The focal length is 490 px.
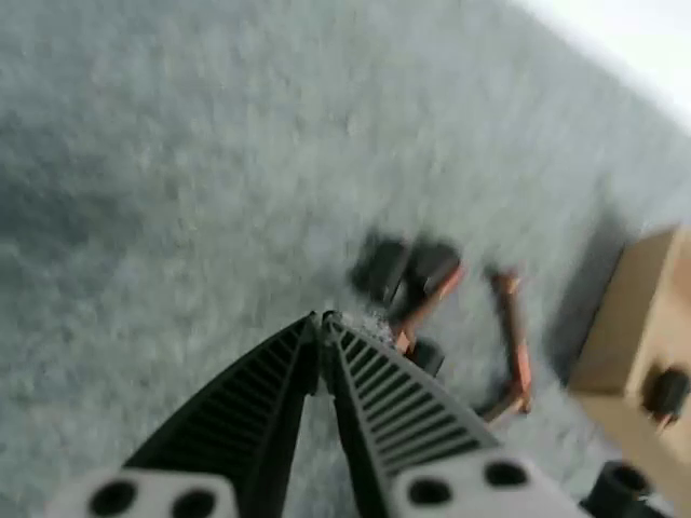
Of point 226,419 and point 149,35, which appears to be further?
point 149,35

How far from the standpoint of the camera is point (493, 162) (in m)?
0.330

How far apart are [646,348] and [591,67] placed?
27.5cm

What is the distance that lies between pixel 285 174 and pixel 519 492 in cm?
20.3

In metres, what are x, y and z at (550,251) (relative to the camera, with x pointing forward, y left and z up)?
(0.327, -0.136, 0.005)

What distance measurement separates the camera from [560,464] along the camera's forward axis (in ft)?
0.901

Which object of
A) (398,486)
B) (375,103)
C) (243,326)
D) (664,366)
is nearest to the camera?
(398,486)

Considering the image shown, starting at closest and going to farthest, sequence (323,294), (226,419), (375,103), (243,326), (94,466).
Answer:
(226,419), (94,466), (243,326), (323,294), (375,103)

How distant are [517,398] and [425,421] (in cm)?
19.5

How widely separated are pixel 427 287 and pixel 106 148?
0.537ft

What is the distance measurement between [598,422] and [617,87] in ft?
1.017

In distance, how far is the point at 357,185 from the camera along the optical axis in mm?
270

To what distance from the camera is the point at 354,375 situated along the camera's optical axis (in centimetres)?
10.9

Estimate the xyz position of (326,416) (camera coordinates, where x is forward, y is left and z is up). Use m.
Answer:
(0.220, 0.009, -0.071)

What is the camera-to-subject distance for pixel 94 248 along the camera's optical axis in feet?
0.643

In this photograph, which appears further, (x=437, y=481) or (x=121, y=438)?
(x=121, y=438)

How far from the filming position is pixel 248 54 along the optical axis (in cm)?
26.4

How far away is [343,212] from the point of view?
0.259m

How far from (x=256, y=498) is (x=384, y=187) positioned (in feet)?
0.717

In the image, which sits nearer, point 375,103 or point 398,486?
point 398,486

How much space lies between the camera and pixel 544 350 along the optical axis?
0.295 metres

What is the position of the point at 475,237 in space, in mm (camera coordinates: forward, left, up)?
(299, -79, 13)

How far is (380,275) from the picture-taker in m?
0.243
